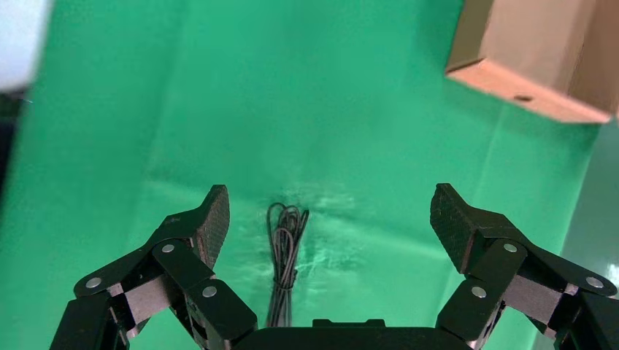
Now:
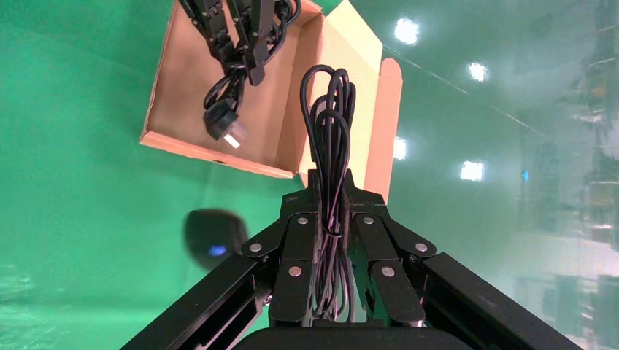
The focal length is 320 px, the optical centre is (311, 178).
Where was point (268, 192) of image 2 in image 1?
[550, 139]
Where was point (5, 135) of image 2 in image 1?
[345, 62]
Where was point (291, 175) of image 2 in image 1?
[607, 118]
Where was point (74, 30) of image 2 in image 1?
out of view
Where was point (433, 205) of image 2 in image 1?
out of view
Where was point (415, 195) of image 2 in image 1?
out of view
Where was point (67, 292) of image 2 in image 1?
[376, 215]
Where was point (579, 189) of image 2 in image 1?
out of view
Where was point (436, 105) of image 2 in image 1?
out of view
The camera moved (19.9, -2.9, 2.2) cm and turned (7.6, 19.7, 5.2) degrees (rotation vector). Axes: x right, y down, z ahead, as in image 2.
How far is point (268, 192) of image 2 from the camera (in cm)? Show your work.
Same point in image 1: (550, 139)
Lens distortion: small
Corrected for the turn = (550, 139) rotated by (-7.6, -19.7, -5.2) degrees = (406, 171)
Parallax in x = 406 − 268 = 138 px
Pixels from centre = 406 − 311 = 95 px
Depth = (focal length × move right − pixels from centre × move ahead) / parallax = (320 × 19.9 − 95 × 2.2) / 138 = (6368 − 209) / 138 = 6159 / 138 = 44.6 cm
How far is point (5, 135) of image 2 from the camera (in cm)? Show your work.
Same point in image 1: (345, 62)
Lens distortion: small
Corrected for the turn = (345, 62) rotated by (-7.6, -19.7, -5.2) degrees = (225, 108)
Parallax in x = 225 − 5 = 220 px
Pixels from centre = 225 − 311 = -86 px
Depth = (focal length × move right − pixels from centre × move ahead) / parallax = (320 × 19.9 − (-86) × 2.2) / 220 = (6368 − (-189.2)) / 220 = 6557.2 / 220 = 29.8 cm
